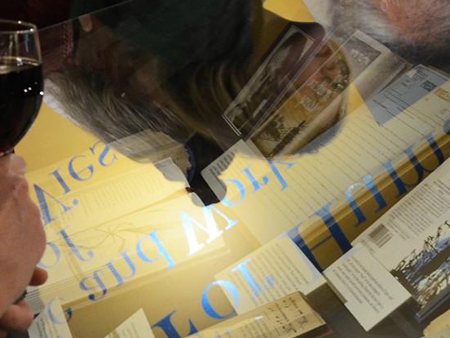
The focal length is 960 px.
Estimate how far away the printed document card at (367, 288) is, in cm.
104.0
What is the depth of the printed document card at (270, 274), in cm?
110.0
